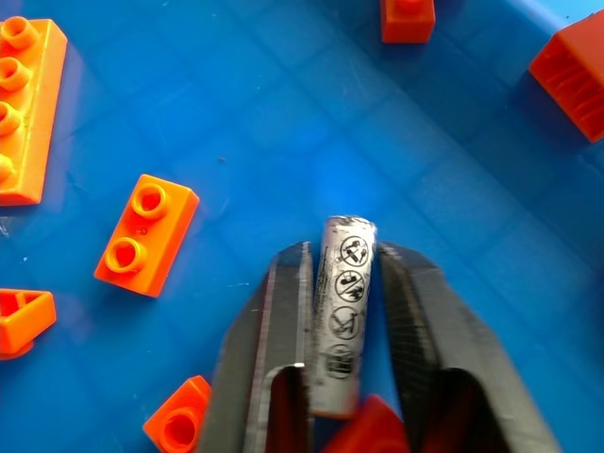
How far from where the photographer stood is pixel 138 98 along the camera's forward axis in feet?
0.410

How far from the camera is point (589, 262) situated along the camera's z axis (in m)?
0.101

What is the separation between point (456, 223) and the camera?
10.5cm

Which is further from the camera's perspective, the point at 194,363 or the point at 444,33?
the point at 444,33

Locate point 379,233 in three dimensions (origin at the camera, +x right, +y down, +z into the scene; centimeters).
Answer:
(2.3, 0.2, 10.7)

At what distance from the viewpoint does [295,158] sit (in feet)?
0.377

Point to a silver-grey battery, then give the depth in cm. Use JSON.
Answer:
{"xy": [342, 303], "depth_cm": 8.9}

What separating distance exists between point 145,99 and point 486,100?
0.110 meters

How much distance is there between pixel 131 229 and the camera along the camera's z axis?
3.95 inches

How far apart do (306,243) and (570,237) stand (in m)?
0.074

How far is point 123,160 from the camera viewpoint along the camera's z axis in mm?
118

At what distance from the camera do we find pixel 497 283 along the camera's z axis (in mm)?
100

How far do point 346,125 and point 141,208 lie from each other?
66 millimetres

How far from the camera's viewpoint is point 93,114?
12.4cm

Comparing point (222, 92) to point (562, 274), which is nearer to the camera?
point (562, 274)

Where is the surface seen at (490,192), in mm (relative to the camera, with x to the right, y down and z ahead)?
(55, -10, 107)

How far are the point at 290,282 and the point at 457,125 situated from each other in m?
0.075
